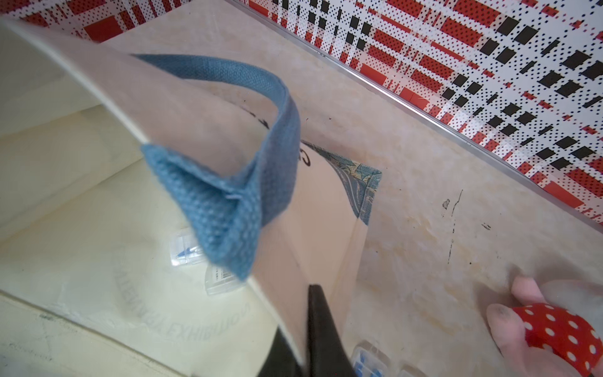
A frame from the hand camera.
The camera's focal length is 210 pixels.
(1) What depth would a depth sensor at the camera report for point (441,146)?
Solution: 496 mm
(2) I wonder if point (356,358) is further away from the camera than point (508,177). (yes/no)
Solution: No
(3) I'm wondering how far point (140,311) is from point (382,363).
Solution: 308 mm
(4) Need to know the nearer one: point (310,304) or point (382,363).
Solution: Point (310,304)
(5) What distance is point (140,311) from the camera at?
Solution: 251 mm
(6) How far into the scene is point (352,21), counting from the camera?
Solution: 473 mm
